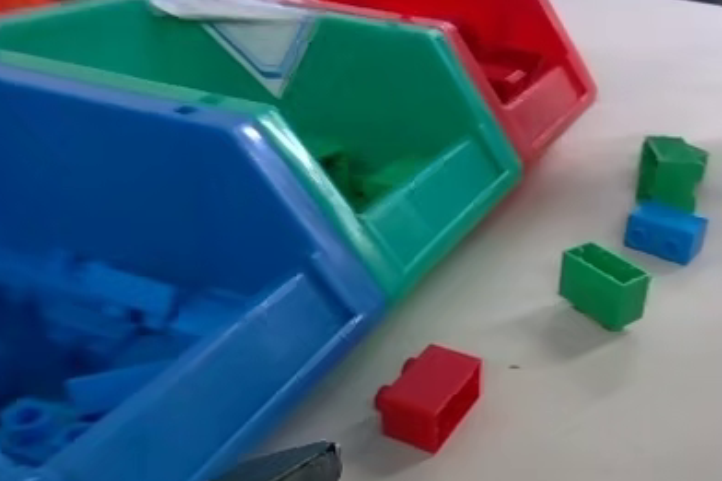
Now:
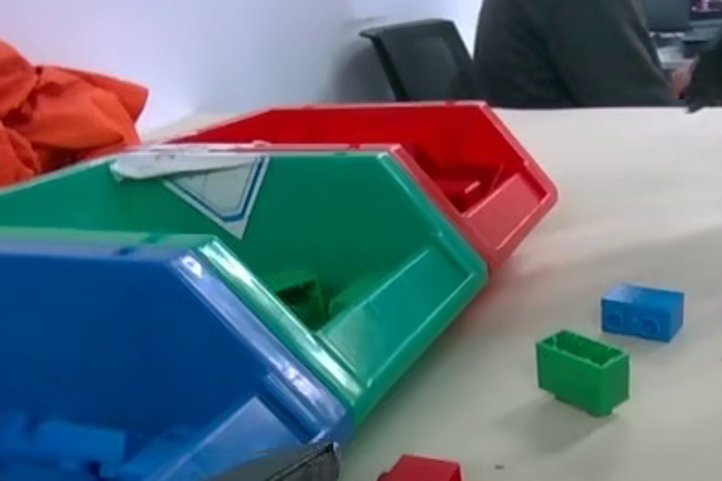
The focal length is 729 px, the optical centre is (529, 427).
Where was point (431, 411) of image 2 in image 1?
[454, 302]
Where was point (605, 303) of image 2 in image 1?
[631, 218]
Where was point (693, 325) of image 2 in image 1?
[710, 250]
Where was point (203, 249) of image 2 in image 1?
[262, 119]
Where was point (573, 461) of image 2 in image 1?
[584, 370]
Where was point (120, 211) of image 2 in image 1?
[157, 49]
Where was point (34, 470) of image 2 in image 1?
[78, 312]
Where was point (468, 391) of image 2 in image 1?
[490, 287]
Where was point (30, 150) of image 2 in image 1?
out of view
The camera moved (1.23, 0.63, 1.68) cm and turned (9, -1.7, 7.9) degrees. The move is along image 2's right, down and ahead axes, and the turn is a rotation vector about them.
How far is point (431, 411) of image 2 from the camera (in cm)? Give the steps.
In image 1: (454, 302)
Lens distortion: small
With the camera's turn undone = (454, 302) rotated by (-9, 1.7, -7.9) degrees = (468, 427)
Parallax in x = 468 − 431 = 37 px
Pixels from centre = 468 − 529 = -61 px
Depth = (focal length × move right − pixels from centre × move ahead) ÷ parallax = (729 × 1.23 − (-61) × 1.68) ÷ 37 = (896.67 − (-102.48)) ÷ 37 = 999.15 ÷ 37 = 27.0 cm
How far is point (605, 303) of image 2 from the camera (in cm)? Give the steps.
In image 1: (631, 218)
Lens distortion: small
With the camera's turn undone = (631, 218) rotated by (-9, 1.7, -7.9) degrees = (628, 324)
Parallax in x = 628 − 605 = 23 px
Pixels from centre = 628 − 529 = 99 px
Depth = (focal length × move right − pixels from centre × move ahead) ÷ parallax = (729 × 1.23 − 99 × 1.68) ÷ 23 = (896.67 − 166.32) ÷ 23 = 730.35 ÷ 23 = 31.8 cm
